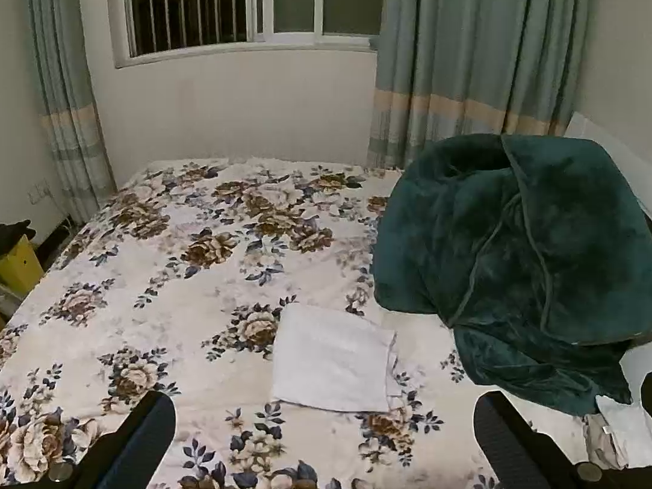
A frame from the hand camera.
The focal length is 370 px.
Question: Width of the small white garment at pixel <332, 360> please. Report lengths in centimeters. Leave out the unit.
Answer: 26.1

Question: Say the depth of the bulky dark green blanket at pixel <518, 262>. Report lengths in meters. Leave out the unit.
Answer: 0.835

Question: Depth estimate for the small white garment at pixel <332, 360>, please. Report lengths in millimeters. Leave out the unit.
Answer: 785

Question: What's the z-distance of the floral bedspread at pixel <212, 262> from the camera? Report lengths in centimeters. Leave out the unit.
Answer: 98.8

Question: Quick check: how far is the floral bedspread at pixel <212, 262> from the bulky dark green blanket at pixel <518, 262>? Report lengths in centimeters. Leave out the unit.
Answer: 80.8

